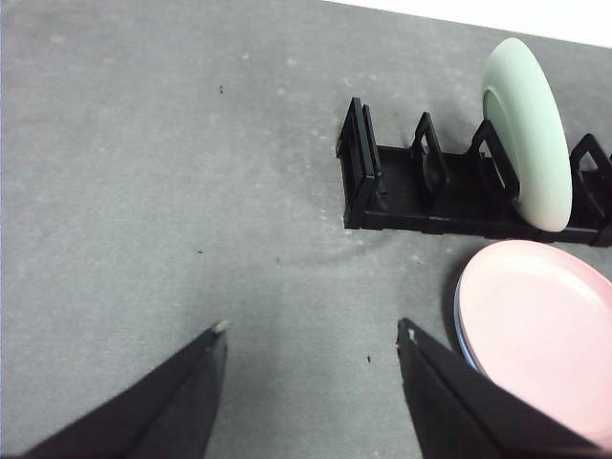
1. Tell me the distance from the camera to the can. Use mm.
Can not visible.
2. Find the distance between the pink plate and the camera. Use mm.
417
